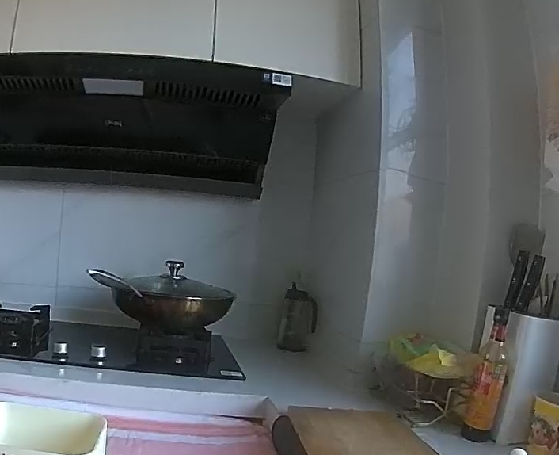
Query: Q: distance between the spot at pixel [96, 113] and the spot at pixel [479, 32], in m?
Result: 1.02 m
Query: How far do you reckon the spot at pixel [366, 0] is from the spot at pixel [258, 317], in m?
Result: 1.01 m
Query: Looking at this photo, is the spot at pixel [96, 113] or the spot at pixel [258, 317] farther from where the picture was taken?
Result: the spot at pixel [258, 317]
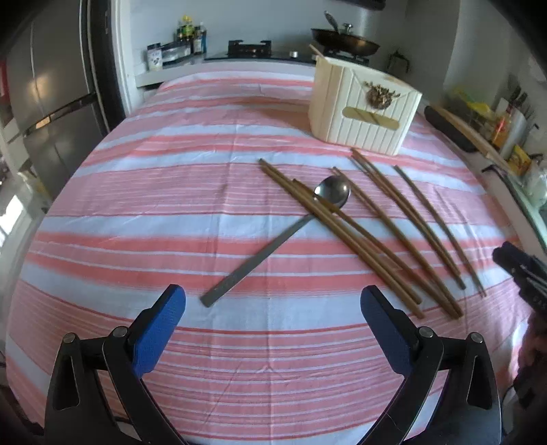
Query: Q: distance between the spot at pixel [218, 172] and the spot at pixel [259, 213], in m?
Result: 0.08 m
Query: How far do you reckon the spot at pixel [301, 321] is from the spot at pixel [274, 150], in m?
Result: 0.22 m
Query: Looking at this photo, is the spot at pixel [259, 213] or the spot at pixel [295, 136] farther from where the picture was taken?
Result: the spot at pixel [295, 136]
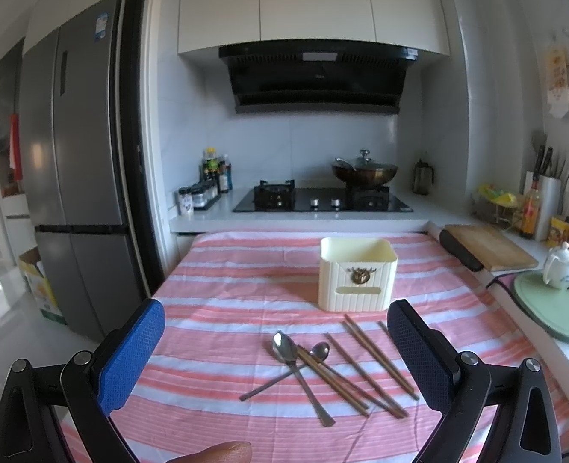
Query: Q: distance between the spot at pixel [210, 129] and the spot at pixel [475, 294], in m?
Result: 1.46 m
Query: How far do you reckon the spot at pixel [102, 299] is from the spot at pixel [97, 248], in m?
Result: 0.31 m
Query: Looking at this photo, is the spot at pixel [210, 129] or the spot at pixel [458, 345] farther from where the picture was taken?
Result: the spot at pixel [210, 129]
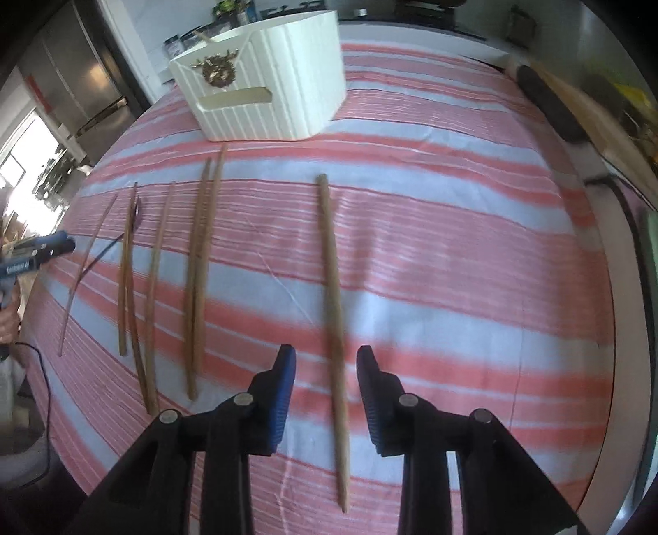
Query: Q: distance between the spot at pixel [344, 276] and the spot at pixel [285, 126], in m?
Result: 0.16 m
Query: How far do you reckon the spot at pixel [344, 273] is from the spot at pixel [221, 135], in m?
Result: 0.22 m
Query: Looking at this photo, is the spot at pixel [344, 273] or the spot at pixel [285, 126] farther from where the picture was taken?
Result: the spot at pixel [285, 126]
